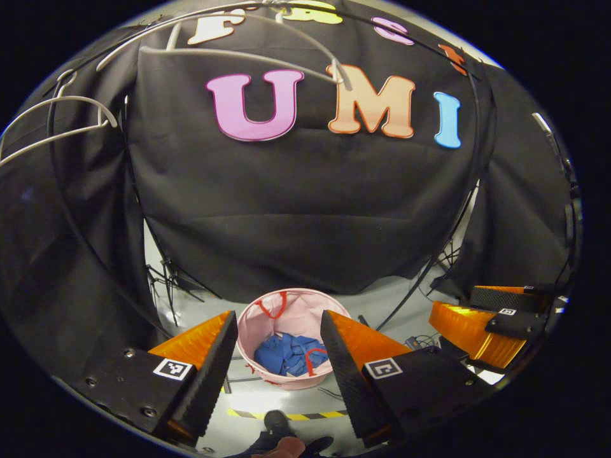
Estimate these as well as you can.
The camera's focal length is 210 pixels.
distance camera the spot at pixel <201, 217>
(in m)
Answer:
0.690
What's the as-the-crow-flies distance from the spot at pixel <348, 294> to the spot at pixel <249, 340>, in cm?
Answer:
69.6
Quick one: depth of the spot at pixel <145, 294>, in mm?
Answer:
640
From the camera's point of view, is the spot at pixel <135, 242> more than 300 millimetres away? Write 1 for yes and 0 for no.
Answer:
1
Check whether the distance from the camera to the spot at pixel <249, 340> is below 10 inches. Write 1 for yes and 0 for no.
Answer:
0
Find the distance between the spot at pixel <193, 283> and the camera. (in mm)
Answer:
986
